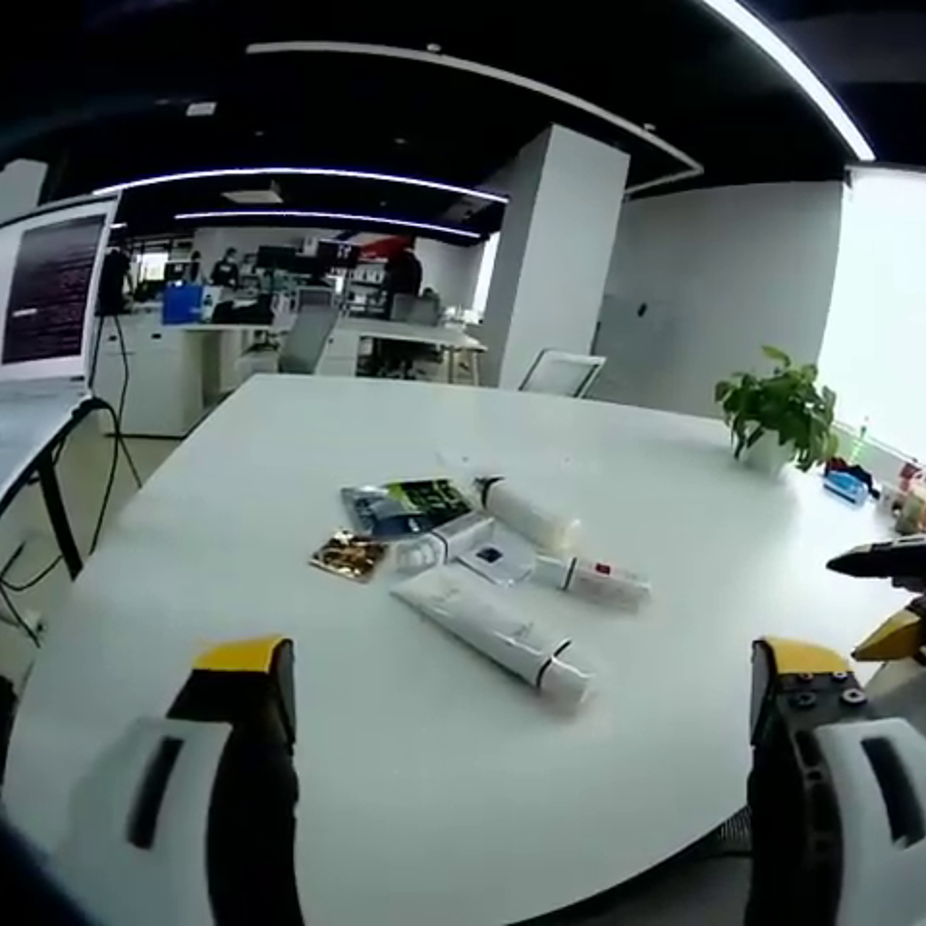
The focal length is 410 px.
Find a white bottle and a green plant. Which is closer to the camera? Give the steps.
White bottle: at (591, 579), depth ≈ 38.2 cm
Green plant: at (784, 404), depth ≈ 88.4 cm
Compare the depths: 38.2 < 88.4
Closer to the camera: white bottle
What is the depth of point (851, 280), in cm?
175.4
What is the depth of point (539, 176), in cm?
247.0
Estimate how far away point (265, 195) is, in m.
4.212
